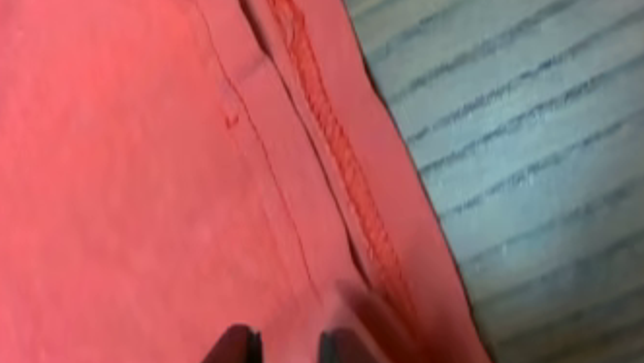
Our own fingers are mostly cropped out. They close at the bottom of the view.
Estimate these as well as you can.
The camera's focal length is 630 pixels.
(1) How far from the tips of my gripper is the fabric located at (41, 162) in centimetres?
Solution: 13.0 centimetres
